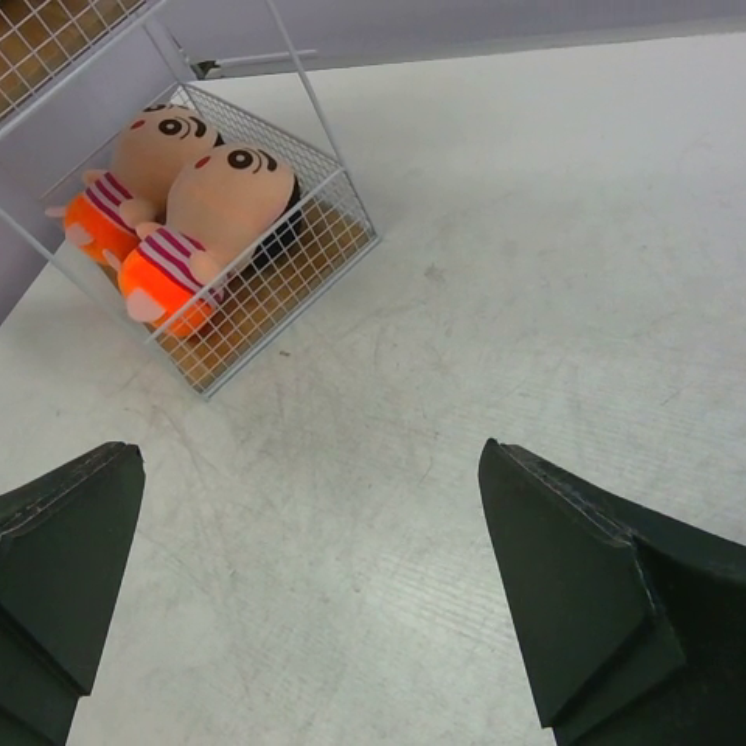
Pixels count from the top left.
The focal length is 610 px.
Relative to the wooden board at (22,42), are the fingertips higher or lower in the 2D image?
lower
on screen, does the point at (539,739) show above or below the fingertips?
below
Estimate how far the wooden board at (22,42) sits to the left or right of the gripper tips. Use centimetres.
13.9 cm left
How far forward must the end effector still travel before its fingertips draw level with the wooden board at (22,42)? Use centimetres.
approximately 23.3 cm
